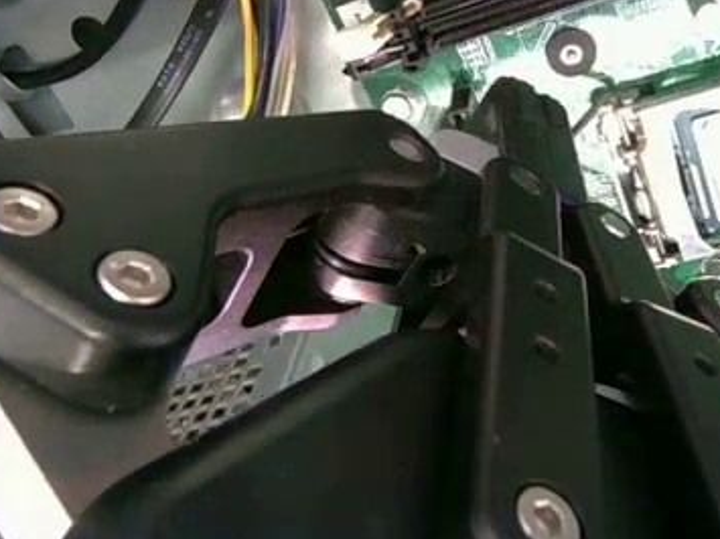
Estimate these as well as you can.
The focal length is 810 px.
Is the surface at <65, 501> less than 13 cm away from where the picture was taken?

Yes.

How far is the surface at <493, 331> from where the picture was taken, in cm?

8.3 cm.

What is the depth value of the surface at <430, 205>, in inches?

4.5 in.

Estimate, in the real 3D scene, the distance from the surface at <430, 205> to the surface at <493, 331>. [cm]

3.4 cm.

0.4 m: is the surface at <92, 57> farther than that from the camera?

No.

